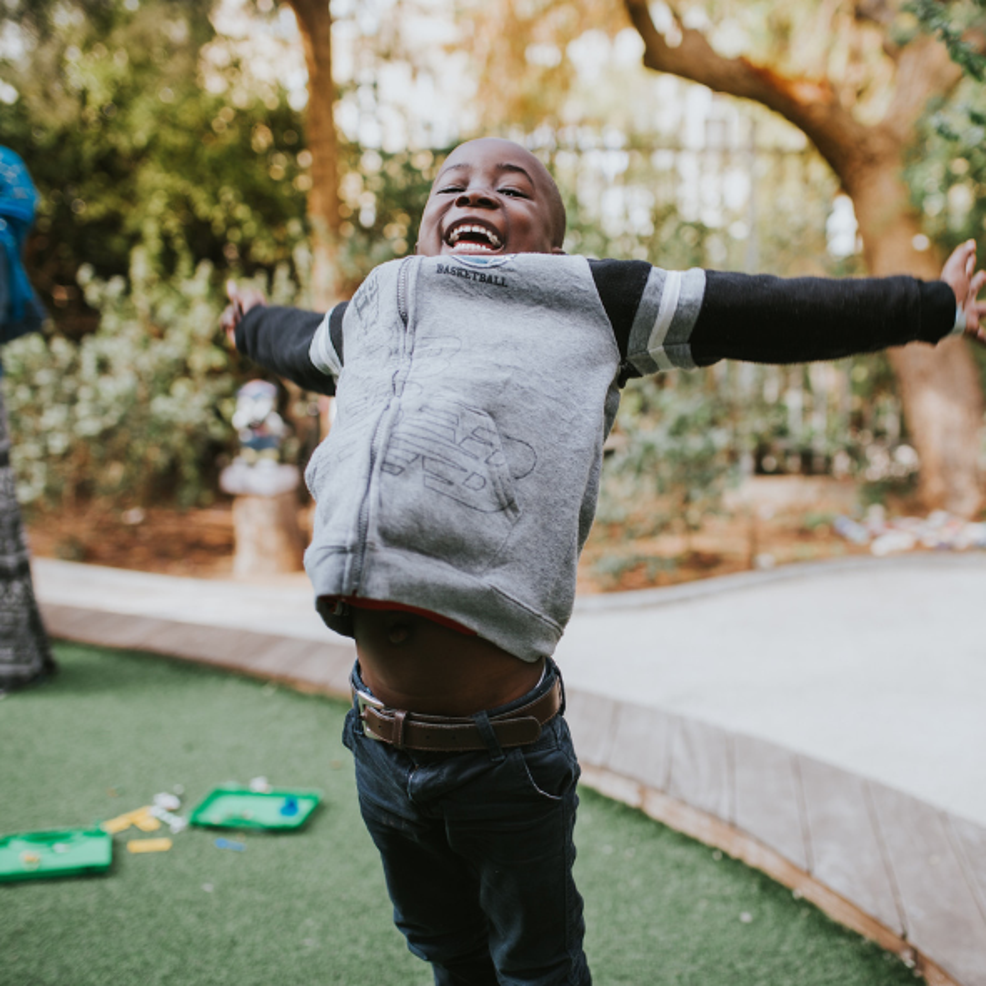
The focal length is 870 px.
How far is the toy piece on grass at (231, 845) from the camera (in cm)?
218.6
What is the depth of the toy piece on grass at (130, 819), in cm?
228.9
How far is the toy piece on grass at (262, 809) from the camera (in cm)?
231.8
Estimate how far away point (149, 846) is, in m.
2.19
